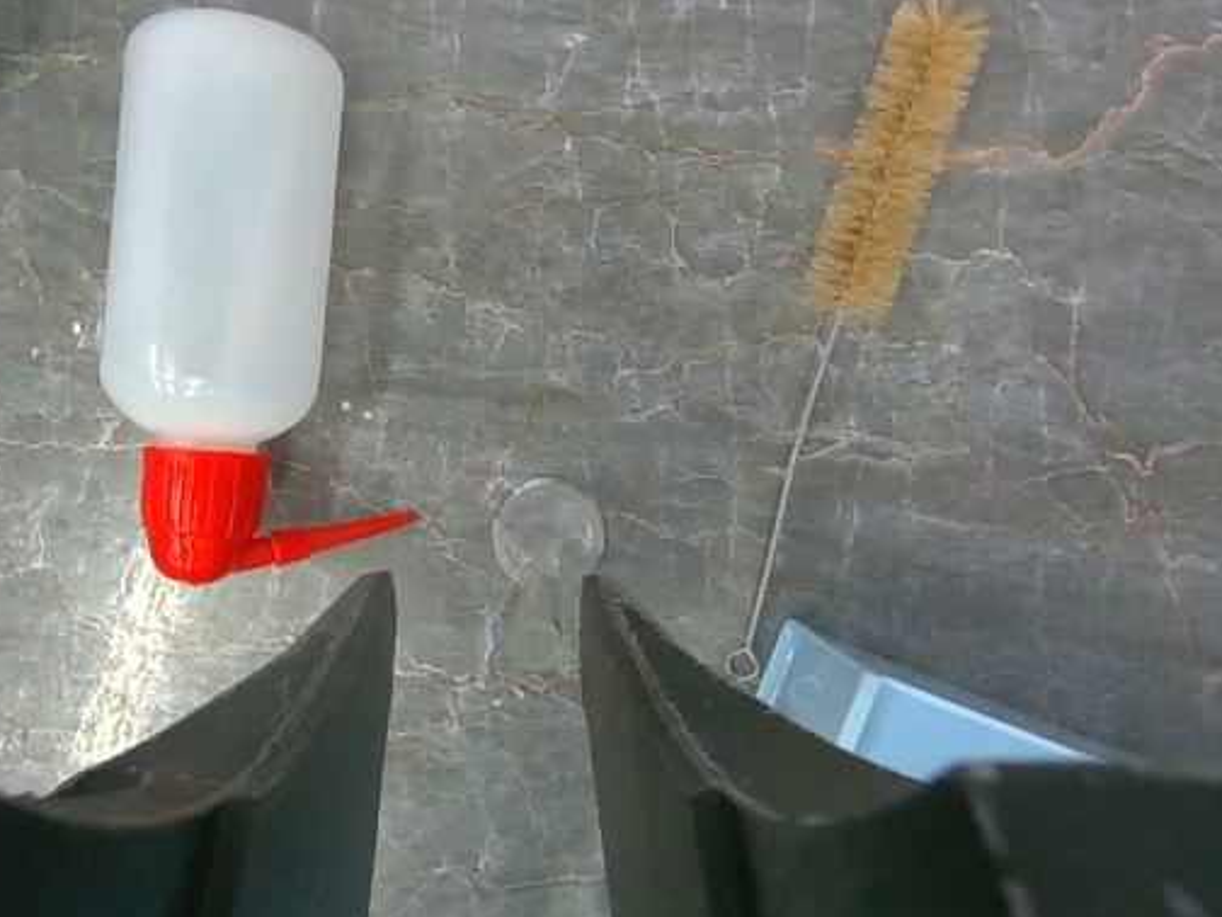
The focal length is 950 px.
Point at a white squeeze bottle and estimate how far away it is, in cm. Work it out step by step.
Pixel: (221, 243)
Edge pixels: (185, 11), (277, 564)
Size in the image = √((277 - 185)² + (564 - 11)²) = 561 px
True size ≈ 14.8 cm
Distance = focal length · true size / size in the image = 950 · 14.8 / 561 = 25.1 cm
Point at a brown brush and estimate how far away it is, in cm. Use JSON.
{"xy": [900, 134], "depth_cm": 26.3}
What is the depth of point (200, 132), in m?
0.241
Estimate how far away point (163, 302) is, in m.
0.244
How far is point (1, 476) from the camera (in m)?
0.300
